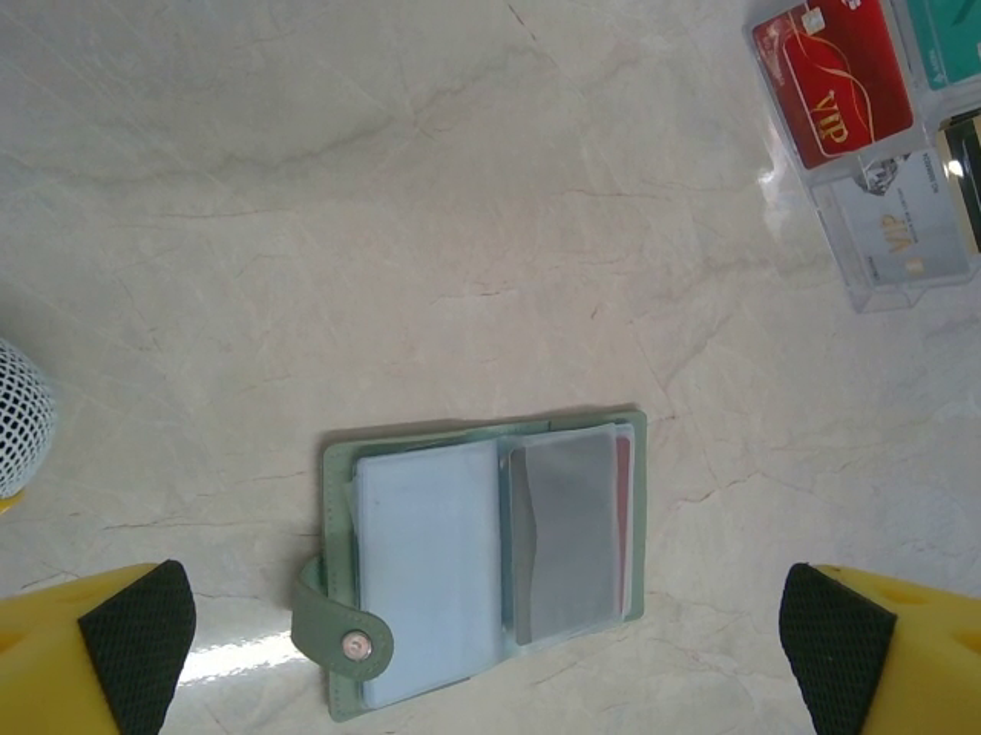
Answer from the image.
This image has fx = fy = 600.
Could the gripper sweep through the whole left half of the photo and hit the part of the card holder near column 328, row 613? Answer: Yes
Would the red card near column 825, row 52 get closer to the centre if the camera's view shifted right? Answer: Yes
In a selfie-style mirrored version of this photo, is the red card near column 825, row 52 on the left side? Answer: Yes
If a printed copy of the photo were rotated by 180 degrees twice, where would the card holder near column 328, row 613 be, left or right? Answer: Left
